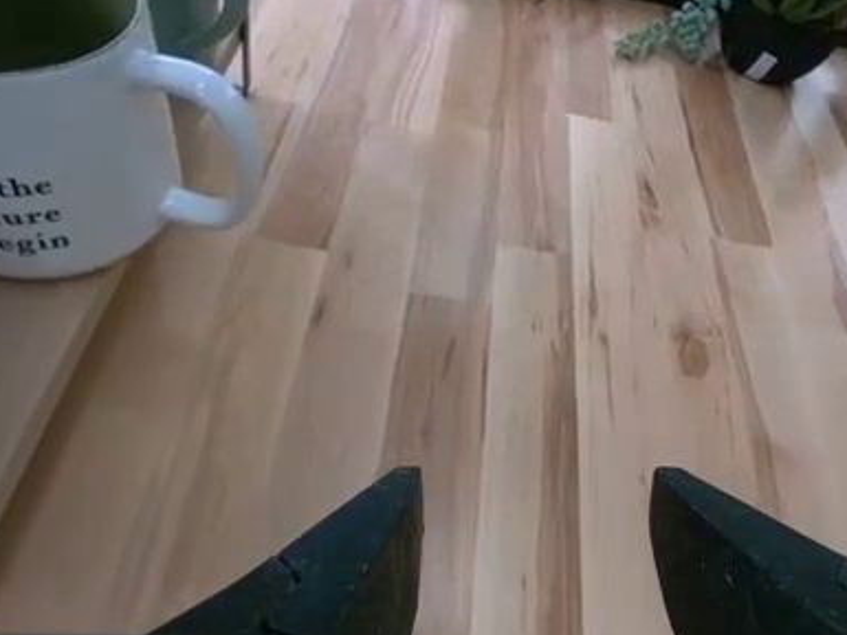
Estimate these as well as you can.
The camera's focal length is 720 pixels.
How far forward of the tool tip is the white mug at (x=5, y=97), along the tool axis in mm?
133 mm.

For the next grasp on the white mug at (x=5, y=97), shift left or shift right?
Left.

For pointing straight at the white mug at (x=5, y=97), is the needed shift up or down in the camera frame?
Up.

